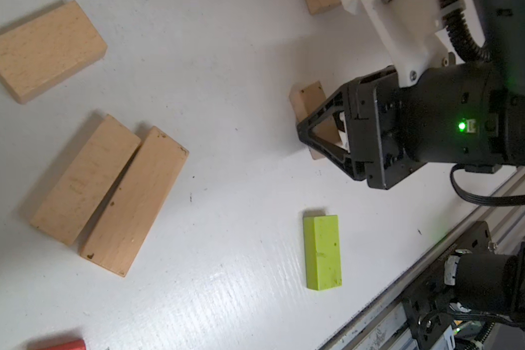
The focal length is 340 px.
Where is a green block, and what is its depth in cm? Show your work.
Pixel: (322, 232)
Edges: (320, 216), (324, 289)
Span in pixels = sqrt((324 - 320)^2 + (289 - 216)^2) = 73 px
Actual span ≈ 5.9 cm
Distance = focal length * actual span / span in pixels = 340 * 5.9 / 73 = 27.5 cm
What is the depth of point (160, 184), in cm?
21.6
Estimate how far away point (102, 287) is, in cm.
20.8
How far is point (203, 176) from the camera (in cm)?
24.7
